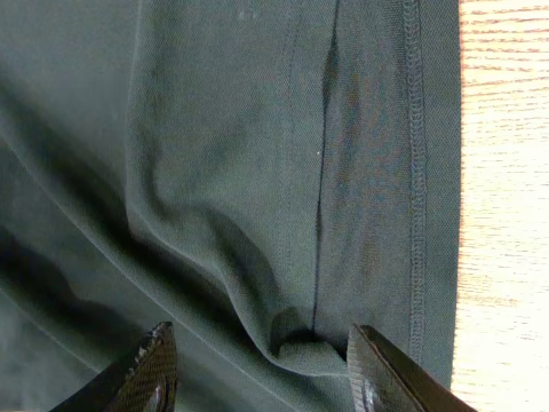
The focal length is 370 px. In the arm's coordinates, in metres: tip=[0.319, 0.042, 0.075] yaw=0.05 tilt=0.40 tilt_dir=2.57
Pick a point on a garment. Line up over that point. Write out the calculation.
Garment: at (207, 143)
Spot straight below the gripper: (331, 244)
Offset right in the picture ~ -0.063 m
Offset up in the picture ~ 0.045 m
Picture right, in the arm's axes = (cos(yaw), sin(yaw)) = (cos(0.05), sin(0.05)) = (0.999, 0.050)
Picture up, in the arm's axes = (-sin(yaw), cos(yaw)) = (-0.050, 0.999)
Move = offset right * picture right + offset up * picture up = -0.063 * (0.999, 0.050) + 0.045 * (-0.050, 0.999) = (-0.065, 0.042) m
New position = tip + move = (0.319, 0.042) + (-0.065, 0.042) = (0.254, 0.084) m
Length of the move = sqrt((-0.065)**2 + 0.042**2) = 0.077 m
Lined up before moving (within 0.02 m)? 0.077 >= 0.02, so no
